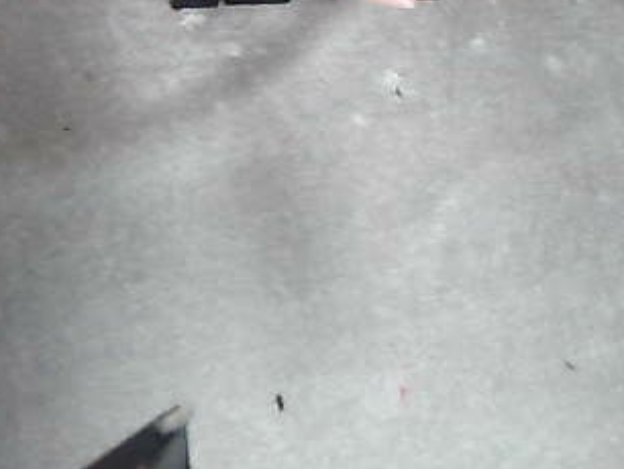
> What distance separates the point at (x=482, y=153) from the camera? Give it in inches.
13.7 inches
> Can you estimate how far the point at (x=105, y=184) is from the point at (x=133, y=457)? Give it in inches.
8.0 inches
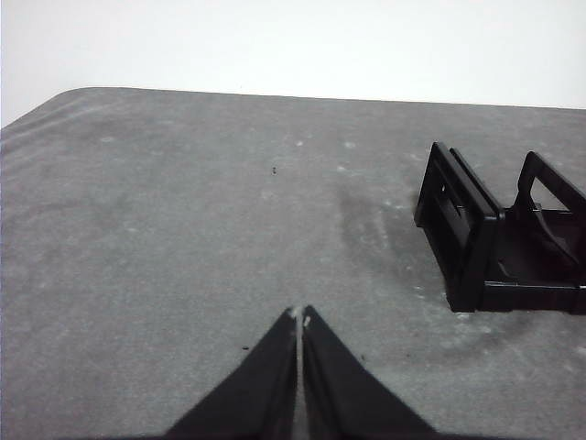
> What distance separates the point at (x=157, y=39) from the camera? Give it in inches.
25.8 inches
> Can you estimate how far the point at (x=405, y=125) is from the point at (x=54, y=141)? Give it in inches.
18.2 inches
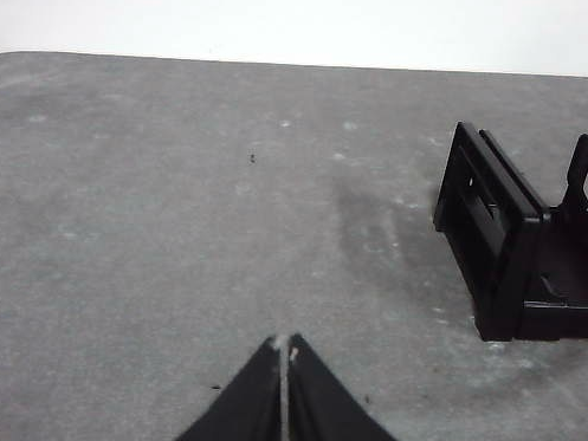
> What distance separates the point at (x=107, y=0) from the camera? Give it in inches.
26.0 inches
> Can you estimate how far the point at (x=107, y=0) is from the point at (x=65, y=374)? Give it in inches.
21.4 inches
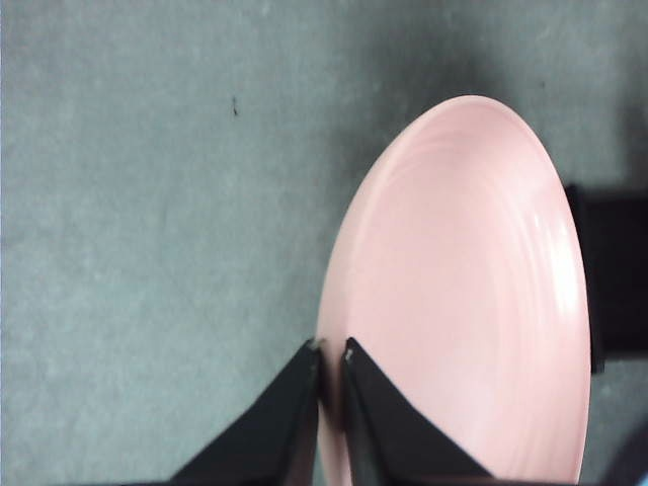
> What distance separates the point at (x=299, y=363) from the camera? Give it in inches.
4.2 inches
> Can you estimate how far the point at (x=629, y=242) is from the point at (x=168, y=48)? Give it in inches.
14.8 inches
